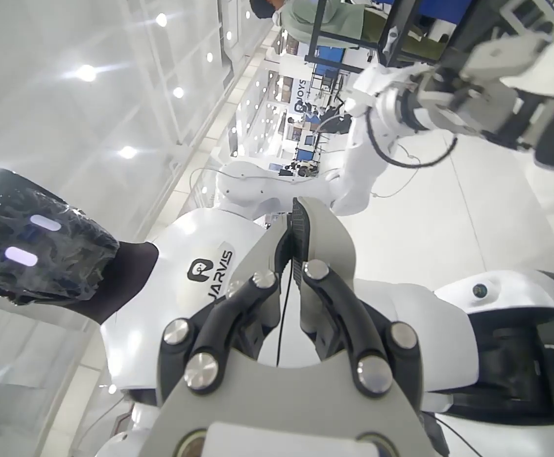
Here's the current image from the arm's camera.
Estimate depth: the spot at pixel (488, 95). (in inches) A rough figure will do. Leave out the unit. 7
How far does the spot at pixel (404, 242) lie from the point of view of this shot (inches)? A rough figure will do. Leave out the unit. 73
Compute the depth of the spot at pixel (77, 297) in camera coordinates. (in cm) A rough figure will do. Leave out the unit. 33
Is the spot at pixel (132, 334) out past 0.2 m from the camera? yes
